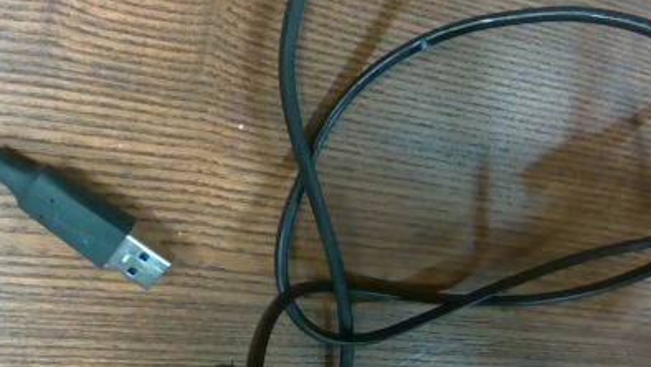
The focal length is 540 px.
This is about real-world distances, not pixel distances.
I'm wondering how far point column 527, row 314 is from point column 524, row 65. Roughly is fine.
Approx. 9 centimeters
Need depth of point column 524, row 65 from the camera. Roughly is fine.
Approx. 17 centimeters
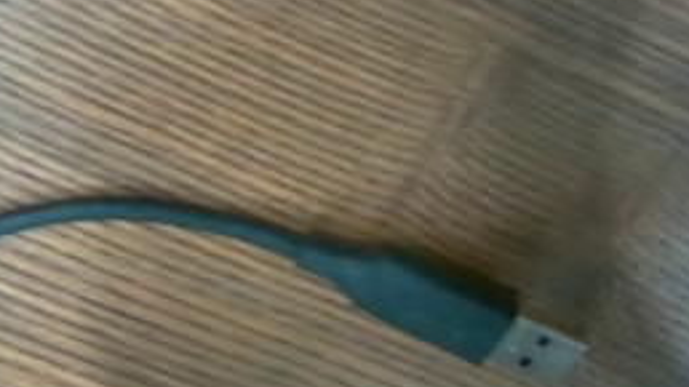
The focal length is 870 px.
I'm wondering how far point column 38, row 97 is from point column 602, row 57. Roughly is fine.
Approx. 9 centimeters
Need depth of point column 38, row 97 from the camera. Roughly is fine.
Approx. 14 centimeters
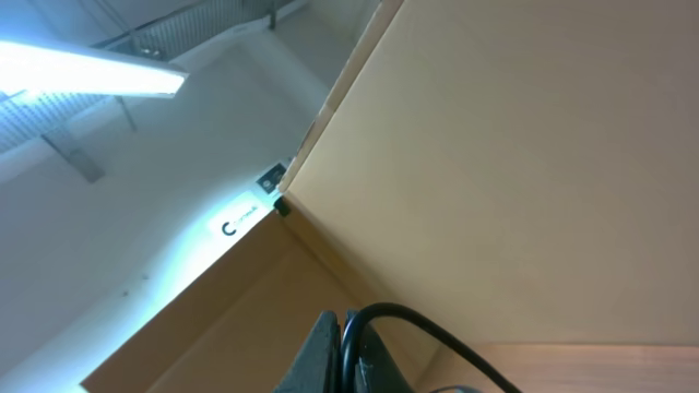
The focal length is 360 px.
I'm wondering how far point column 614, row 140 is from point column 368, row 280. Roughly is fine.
Approx. 88 centimeters
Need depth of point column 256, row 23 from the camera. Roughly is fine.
Approx. 275 centimeters
